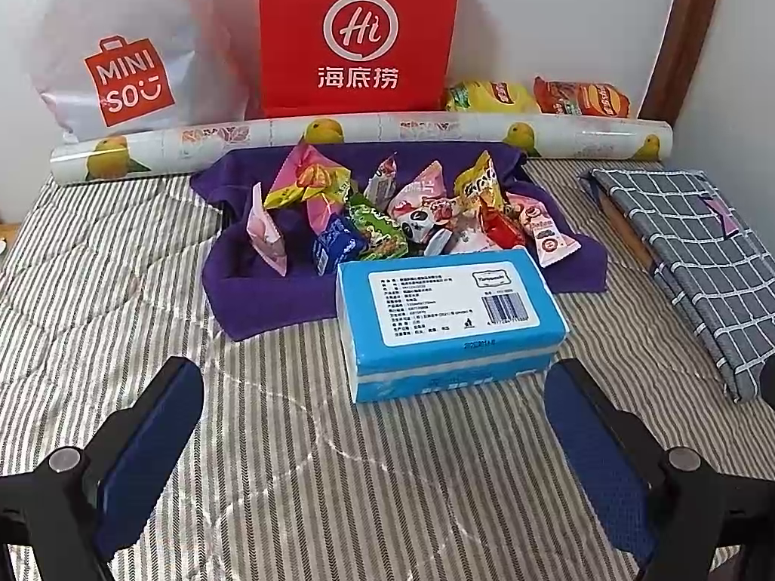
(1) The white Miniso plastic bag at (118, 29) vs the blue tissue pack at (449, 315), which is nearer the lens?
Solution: the blue tissue pack
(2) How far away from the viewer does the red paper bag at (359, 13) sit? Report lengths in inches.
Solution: 18.7 in
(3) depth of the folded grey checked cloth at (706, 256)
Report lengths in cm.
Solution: 44.0 cm
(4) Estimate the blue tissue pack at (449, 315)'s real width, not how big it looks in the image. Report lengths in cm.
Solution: 9.8 cm
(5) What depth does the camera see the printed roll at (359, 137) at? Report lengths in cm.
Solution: 51.6 cm
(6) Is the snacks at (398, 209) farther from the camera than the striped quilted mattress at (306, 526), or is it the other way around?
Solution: the snacks
